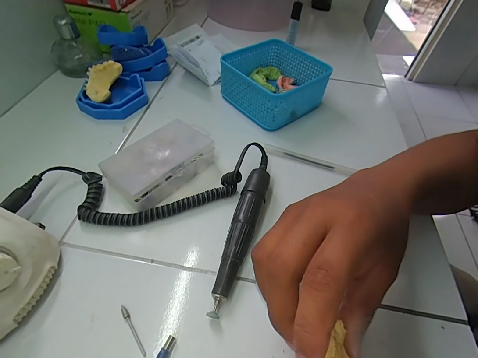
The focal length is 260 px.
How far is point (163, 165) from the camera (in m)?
0.29
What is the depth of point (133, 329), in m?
0.22
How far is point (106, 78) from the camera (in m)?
0.36
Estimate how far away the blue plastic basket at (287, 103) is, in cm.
41.5
